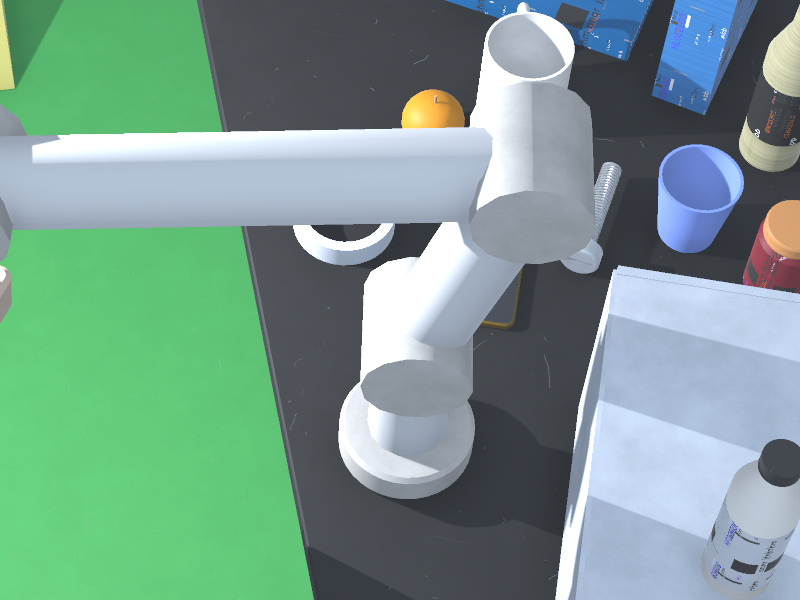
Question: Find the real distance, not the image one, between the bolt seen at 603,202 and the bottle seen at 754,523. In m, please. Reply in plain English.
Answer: The actual distance between the bolt seen at 603,202 and the bottle seen at 754,523 is close to 0.58 metres.

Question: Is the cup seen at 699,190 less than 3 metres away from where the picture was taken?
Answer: Yes

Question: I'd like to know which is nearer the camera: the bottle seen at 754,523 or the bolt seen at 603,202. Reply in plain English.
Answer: Between the bolt seen at 603,202 and the bottle seen at 754,523, the nearer to the camera turns out to be the bottle.

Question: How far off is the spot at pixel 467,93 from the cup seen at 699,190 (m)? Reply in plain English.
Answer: A string stretched from the cup seen at 699,190 to the spot at pixel 467,93 would measure 0.25 metres.

